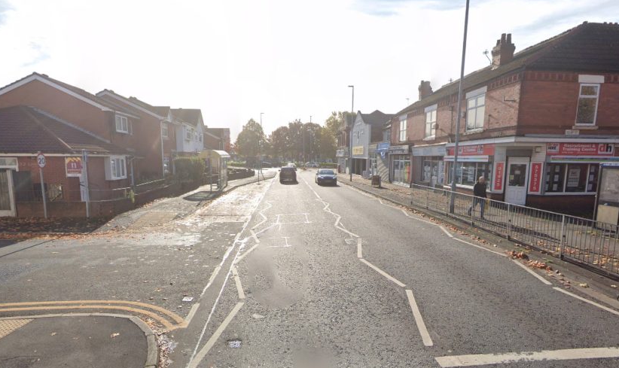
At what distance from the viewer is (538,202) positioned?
1519cm

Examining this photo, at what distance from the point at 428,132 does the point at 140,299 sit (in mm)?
23330

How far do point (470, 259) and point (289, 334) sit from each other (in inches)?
229

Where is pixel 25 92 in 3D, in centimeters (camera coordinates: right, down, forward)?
(-1903, -614, 2127)

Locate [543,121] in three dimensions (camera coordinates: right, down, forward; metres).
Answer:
(11.64, -3.11, 14.71)

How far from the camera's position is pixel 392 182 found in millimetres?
31136

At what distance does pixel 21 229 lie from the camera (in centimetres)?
1234

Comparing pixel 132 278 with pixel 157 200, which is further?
pixel 157 200

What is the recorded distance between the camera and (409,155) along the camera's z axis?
26.9m

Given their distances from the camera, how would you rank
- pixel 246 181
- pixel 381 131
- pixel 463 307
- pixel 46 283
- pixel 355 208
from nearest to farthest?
pixel 463 307 < pixel 46 283 < pixel 355 208 < pixel 246 181 < pixel 381 131

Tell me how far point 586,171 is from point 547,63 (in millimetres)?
5887

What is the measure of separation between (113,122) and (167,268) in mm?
18673

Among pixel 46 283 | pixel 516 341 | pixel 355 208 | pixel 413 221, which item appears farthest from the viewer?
pixel 355 208

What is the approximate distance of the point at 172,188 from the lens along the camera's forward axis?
22.6 meters

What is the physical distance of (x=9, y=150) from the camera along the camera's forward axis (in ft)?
49.6

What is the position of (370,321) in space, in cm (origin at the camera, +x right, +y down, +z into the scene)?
(103, 231, 514)

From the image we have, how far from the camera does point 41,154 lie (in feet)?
42.5

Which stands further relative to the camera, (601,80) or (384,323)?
(601,80)

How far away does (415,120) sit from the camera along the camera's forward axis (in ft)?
87.9

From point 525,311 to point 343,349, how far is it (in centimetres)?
358

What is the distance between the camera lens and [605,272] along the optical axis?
22.2 feet

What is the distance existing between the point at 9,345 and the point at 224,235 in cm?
678
